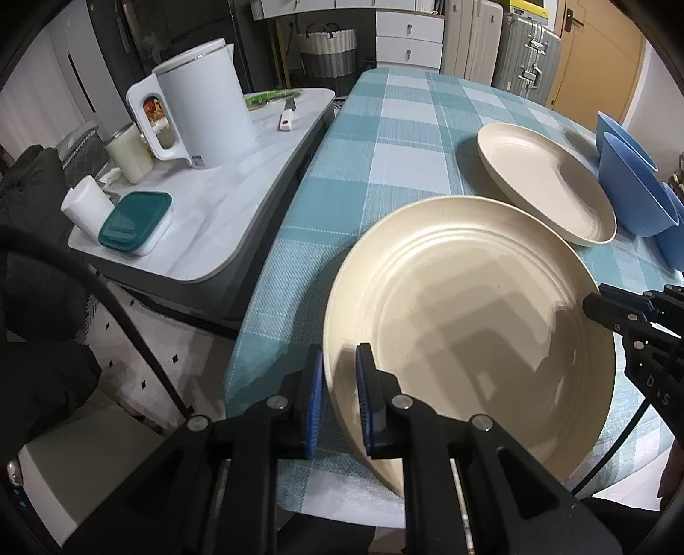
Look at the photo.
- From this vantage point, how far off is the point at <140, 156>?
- approx. 381 mm
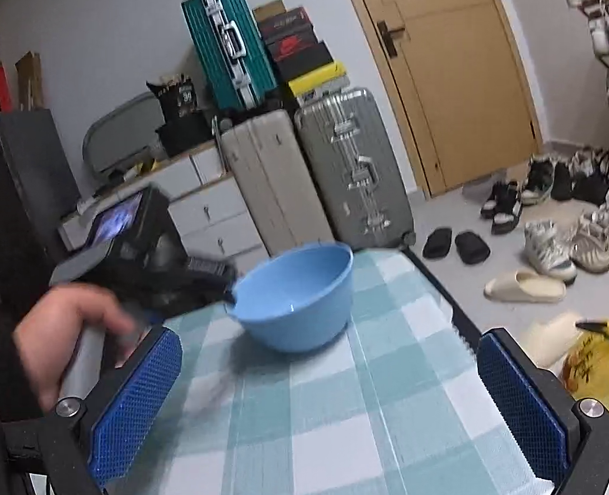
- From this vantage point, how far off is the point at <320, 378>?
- approx. 386 mm
